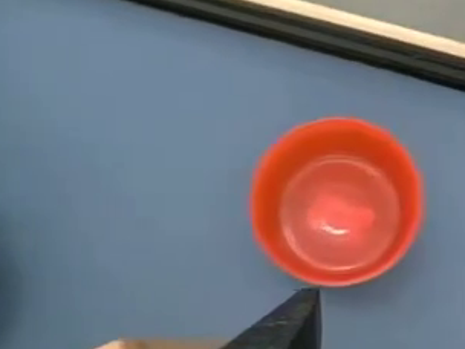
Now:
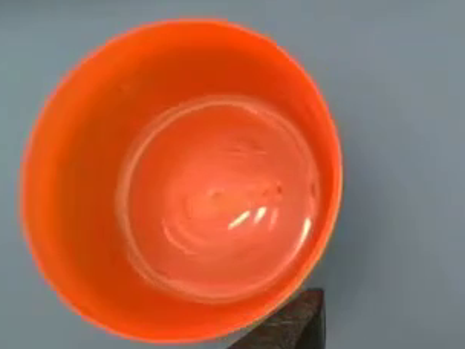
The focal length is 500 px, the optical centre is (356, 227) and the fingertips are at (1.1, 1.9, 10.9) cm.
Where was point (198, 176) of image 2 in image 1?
[330, 198]
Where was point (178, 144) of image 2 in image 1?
[325, 177]
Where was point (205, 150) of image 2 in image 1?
[338, 185]
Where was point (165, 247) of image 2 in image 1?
[301, 229]
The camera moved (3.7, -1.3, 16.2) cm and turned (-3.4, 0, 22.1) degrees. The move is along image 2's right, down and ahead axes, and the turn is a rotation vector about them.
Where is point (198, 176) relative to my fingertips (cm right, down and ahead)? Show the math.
Match in image 1: (330, 198)
Lens distortion: small
Without the rotation = (330, 198) rotated by (3.4, 0, -22.1) degrees = (315, 181)
Shift in x = 315 - 198 = 117 px
Pixels from centre = 315 - 356 = -41 px
Depth = (focal length × move right - pixels from centre × move ahead) / shift = (500 × 3.7 - (-41) × 16.2) / 117 = (1850 - (-664.2)) / 117 = 2514.2 / 117 = 21.5 cm
Right of the camera = (x - centre x) × depth / focal length = (198 - 356) × 21.5 / 500 = -6.8 cm
Down from the camera = (y - centre y) × depth / focal length = (176 - 227) × 21.5 / 500 = -2.2 cm
From the fingertips = (right, down, depth) - fingertips = (-6.8, -2.2, 21.5) - (1.1, 1.9, 10.9) = (-7.9, -4.1, 10.6) cm
Would the fingertips close on that exact spot? no
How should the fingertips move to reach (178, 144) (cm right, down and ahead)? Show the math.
Match in image 1: (325, 177)
Lens distortion: small
Without the rotation = (325, 177) rotated by (3.4, 0, -22.1) degrees = (302, 163)
Shift in x = 302 - 178 = 124 px
Pixels from centre = 302 - 356 = -54 px
Depth = (focal length × move right - pixels from centre × move ahead) / shift = (500 × 3.7 - (-54) × 16.2) / 124 = (1850 - (-874.8)) / 124 = 2724.8 / 124 = 22.0 cm
Right of the camera = (x - centre x) × depth / focal length = (178 - 356) × 22.0 / 500 = -7.8 cm
Down from the camera = (y - centre y) × depth / focal length = (144 - 227) × 22.0 / 500 = -3.7 cm
From the fingertips = (right, down, depth) - fingertips = (-7.8, -3.7, 22.0) - (1.1, 1.9, 10.9) = (-8.9, -5.6, 11.1) cm
Would the fingertips close on that exact spot? no
